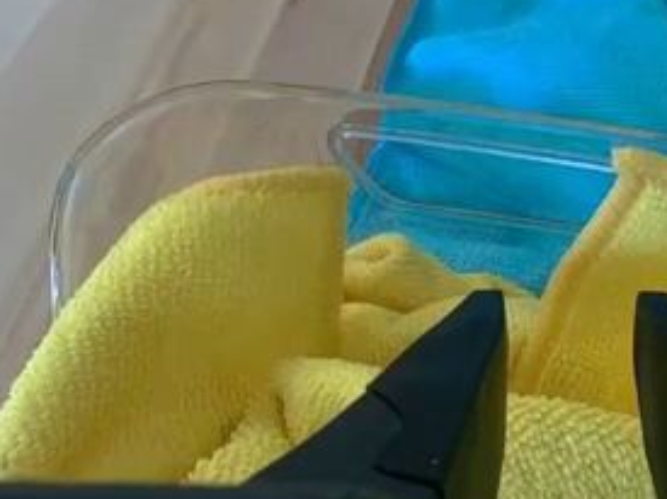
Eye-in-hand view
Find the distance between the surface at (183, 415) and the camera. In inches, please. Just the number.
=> 7
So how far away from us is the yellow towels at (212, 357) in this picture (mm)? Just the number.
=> 173
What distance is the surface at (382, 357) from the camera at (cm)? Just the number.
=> 18
